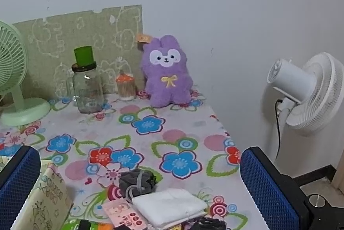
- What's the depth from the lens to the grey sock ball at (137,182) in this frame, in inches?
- Depth: 14.4 in.
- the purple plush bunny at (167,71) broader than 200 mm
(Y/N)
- N
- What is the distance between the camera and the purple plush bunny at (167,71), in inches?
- 26.9 in, roughly.
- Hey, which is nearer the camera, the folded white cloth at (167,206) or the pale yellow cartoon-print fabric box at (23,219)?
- The pale yellow cartoon-print fabric box is nearer.
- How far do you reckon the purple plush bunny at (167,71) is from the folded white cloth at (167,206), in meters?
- Somewhere around 0.436 m.
